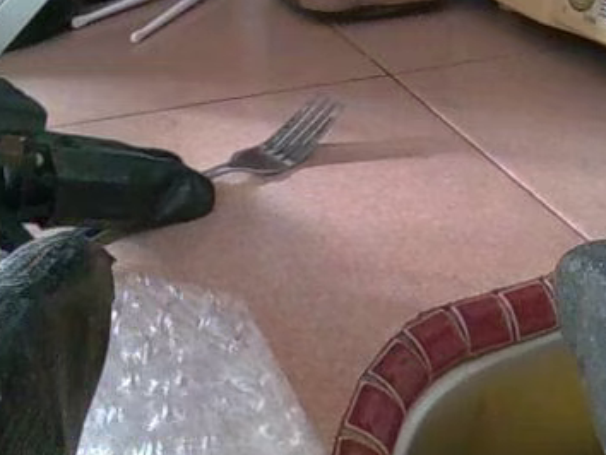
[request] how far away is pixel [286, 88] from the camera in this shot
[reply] 37.6 cm.
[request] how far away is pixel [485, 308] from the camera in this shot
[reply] 23.5 cm.
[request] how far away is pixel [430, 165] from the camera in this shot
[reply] 31.1 cm.
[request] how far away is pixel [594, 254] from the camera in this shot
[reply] 9.1 cm.
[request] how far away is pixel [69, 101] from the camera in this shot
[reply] 36.8 cm.
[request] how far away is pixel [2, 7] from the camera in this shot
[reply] 18.6 cm.
